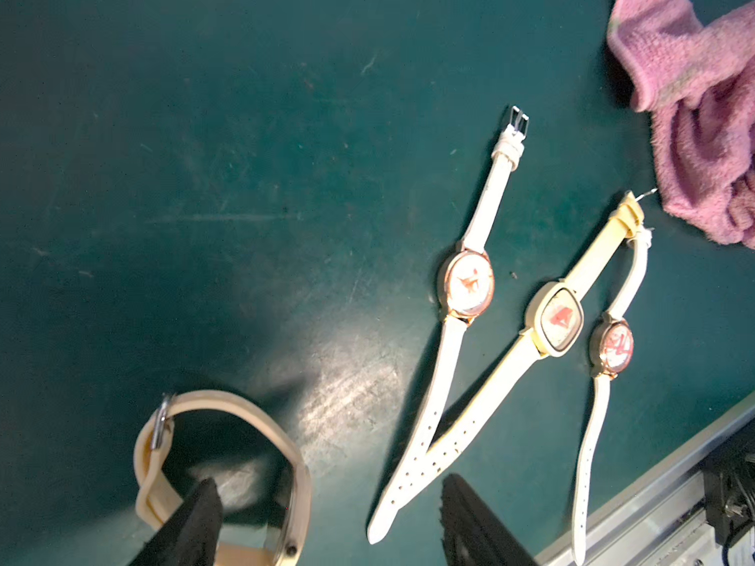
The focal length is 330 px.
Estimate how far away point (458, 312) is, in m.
0.156
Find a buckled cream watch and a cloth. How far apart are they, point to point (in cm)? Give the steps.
Buckled cream watch: at (464, 283), depth ≈ 15.5 cm
Cloth: at (724, 80), depth ≈ 20.3 cm
Gap across the image ≈ 21.1 cm
Depth gap = 20.3 − 15.5 = 4.8 cm
Distance = √(gap across the image² + depth gap²) = √(21.1² + 4.8²) = 21.6 cm
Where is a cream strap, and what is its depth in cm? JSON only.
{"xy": [158, 500], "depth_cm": 11.2}
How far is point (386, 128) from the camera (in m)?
0.145
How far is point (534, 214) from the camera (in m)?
0.178
